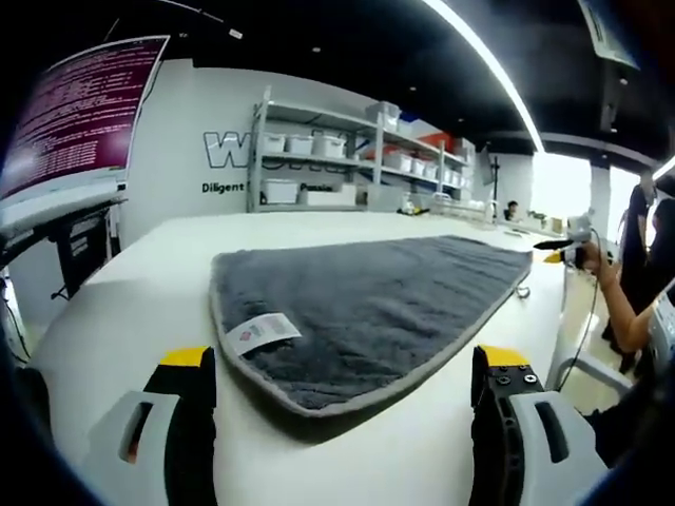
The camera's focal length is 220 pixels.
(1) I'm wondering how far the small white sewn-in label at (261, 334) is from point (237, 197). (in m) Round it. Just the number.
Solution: 2.7
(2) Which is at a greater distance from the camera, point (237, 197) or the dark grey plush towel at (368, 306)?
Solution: point (237, 197)
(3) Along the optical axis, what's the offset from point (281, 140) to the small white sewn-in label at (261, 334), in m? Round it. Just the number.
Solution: -2.0
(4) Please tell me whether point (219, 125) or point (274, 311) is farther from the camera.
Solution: point (219, 125)
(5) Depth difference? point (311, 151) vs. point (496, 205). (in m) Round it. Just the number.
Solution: 1.3
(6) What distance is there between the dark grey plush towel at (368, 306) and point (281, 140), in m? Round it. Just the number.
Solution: 2.4
